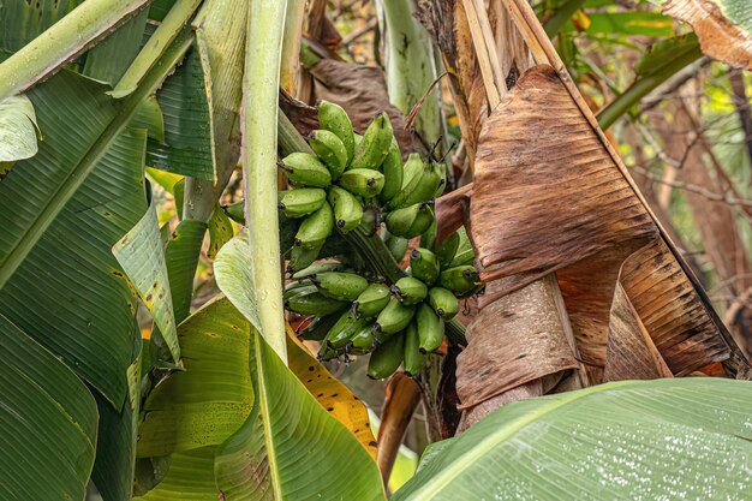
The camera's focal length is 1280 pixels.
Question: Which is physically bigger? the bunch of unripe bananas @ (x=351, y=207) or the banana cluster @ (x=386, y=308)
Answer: bunch of unripe bananas

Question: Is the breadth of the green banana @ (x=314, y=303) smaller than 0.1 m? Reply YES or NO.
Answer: YES

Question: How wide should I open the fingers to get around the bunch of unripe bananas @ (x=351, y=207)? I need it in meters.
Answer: 0.28

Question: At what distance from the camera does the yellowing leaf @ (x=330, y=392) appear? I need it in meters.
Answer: 1.91

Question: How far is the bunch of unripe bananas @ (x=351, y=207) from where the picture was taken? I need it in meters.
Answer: 1.97

